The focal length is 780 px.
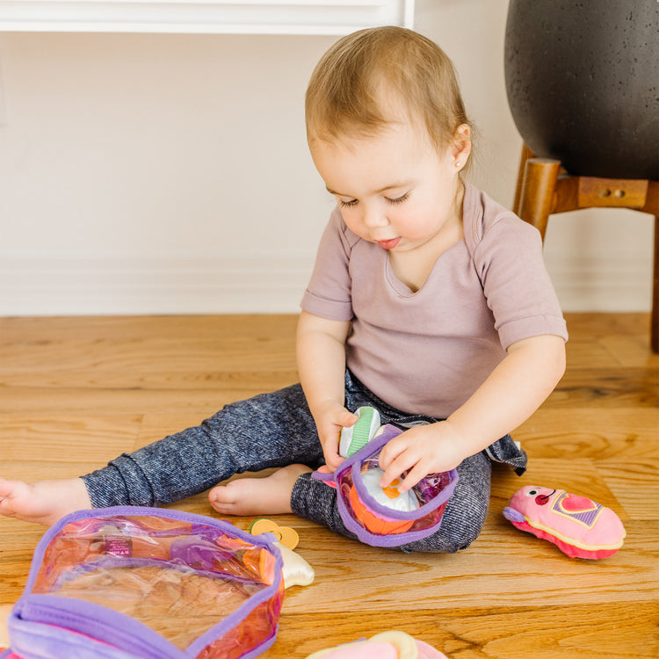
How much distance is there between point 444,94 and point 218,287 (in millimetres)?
831

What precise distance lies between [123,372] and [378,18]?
2.23ft

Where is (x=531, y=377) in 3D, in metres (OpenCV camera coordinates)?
(0.21, 0.05, 0.81)

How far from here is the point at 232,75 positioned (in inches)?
55.6

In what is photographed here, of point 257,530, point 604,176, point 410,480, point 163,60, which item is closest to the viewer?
point 410,480

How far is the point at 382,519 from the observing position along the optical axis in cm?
75

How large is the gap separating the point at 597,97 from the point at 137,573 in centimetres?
78

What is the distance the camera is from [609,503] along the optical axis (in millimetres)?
956

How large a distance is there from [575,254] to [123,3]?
99 centimetres

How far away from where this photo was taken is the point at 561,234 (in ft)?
5.14

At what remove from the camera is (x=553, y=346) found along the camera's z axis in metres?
0.82

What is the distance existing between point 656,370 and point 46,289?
3.71ft

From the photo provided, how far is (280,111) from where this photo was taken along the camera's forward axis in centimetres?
144

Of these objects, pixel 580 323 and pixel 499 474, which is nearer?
pixel 499 474

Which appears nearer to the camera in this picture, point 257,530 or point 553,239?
point 257,530

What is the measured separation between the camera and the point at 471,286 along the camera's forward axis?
0.89 m

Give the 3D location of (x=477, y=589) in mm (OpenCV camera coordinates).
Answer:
(152, 267, 802)

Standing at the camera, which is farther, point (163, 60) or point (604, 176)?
point (163, 60)

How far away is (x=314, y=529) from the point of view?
2.95 feet

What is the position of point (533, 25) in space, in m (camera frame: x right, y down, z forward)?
(0.27, -0.40, 1.02)

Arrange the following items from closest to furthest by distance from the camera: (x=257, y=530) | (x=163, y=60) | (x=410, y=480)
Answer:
(x=410, y=480)
(x=257, y=530)
(x=163, y=60)

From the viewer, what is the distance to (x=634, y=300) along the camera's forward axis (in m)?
1.61

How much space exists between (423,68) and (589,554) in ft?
1.77
